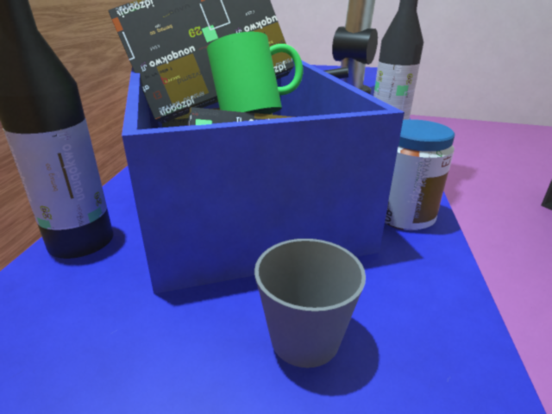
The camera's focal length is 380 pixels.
The cup at (310, 286) appears at a camera distance of 360 mm.
The jar at (419, 174) sits 456 mm from the camera.
The distance separating the box at (181, 45) and the jar at (419, 174) is roughly 355 mm.
